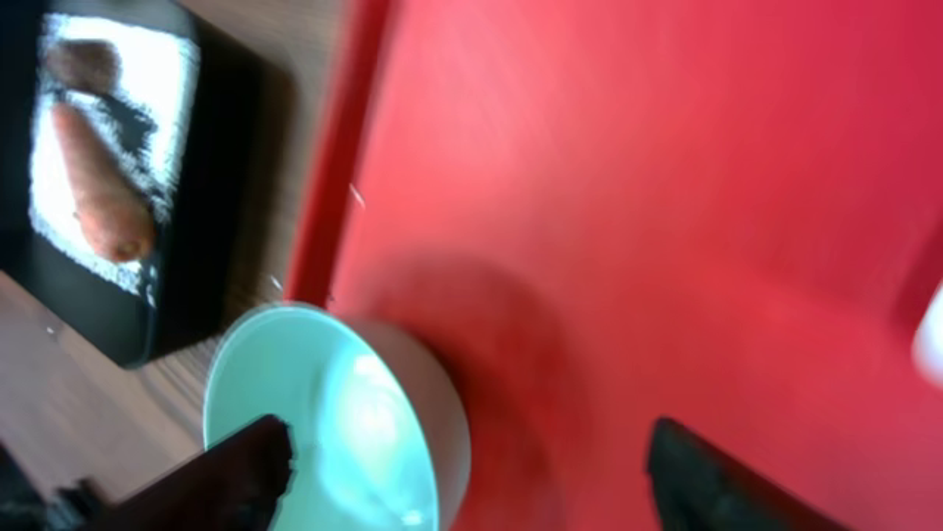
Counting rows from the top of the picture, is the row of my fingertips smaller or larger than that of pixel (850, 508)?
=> The row number is smaller for the fingertips.
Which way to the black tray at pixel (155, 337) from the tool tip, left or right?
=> Left, no doubt.
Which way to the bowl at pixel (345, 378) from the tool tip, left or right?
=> Left, no doubt.
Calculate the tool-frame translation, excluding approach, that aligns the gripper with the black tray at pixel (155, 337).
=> Go 15.6 cm to the left and 6.0 cm down.
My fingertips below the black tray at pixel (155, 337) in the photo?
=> Yes.
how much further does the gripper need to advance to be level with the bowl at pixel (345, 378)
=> About 10.6 cm.
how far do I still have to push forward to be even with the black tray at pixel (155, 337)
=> The black tray at pixel (155, 337): 12.7 cm.
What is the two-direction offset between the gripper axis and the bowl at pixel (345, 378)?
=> Aligning the claw with the bowl at pixel (345, 378) in the tool frame takes 5.6 cm to the left and 6.8 cm down.
